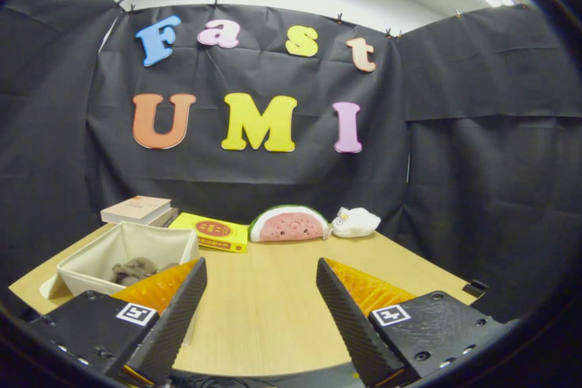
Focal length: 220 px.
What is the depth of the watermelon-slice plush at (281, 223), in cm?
82.2
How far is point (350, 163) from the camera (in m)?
1.17
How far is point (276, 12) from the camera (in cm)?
111.6
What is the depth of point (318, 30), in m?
1.16
